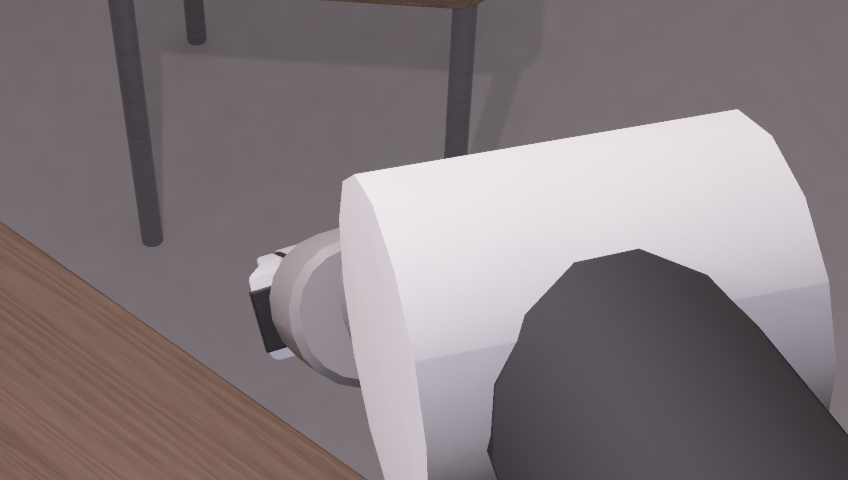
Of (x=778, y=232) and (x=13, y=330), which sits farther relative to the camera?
(x=13, y=330)

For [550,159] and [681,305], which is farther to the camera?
[550,159]

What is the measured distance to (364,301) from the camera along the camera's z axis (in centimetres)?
38.7

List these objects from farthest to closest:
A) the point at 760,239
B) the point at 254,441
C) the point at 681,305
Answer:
the point at 254,441
the point at 760,239
the point at 681,305

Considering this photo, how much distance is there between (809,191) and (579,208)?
2002mm

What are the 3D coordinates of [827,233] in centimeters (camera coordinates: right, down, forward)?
(52.5, -0.8, 224.9)

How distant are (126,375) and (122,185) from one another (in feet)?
4.329

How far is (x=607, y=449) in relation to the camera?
0.303 metres

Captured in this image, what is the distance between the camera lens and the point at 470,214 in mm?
353

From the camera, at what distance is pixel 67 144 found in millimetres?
2315

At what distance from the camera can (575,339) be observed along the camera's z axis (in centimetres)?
33.0

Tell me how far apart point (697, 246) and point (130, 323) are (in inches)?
27.11

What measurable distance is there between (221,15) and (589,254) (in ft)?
7.198

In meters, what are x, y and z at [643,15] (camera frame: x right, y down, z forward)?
(0.320, -0.327, 2.521)

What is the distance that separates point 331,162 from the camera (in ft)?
7.569

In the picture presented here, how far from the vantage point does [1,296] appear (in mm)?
1012

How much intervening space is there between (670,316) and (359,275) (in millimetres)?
86

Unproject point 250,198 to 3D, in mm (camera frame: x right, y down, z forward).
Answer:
(-227, -54, 2260)

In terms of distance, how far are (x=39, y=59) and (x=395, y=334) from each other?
7.062ft

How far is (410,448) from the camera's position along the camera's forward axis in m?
0.361

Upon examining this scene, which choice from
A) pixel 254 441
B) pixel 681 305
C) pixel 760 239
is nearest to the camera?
pixel 681 305

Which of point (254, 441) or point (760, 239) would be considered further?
point (254, 441)

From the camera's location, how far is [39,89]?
7.816 ft
